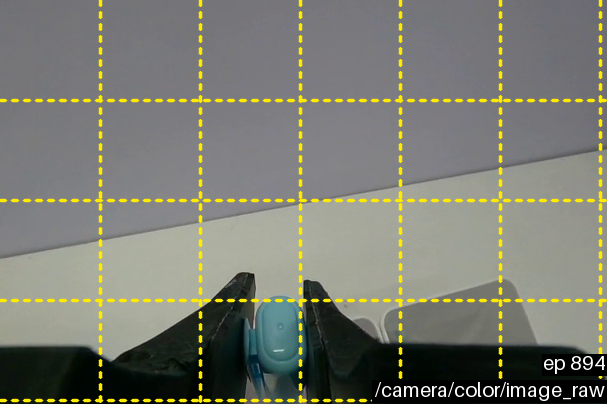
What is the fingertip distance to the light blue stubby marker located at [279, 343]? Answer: 4.7 cm, roughly.
